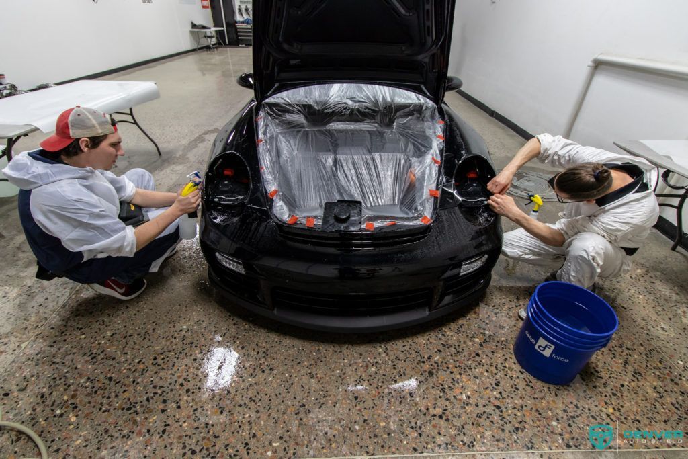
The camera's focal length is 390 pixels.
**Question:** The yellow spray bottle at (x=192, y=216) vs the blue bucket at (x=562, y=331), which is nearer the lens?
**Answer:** The blue bucket

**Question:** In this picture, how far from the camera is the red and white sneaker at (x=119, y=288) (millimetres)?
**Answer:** 1757 millimetres

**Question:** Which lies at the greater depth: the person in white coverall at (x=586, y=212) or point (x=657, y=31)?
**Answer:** Point (x=657, y=31)

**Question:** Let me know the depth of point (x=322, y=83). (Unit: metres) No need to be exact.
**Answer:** 2.03 metres

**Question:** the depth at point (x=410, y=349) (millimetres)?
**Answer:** 1596 millimetres

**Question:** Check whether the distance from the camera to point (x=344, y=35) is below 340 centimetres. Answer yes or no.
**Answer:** Yes

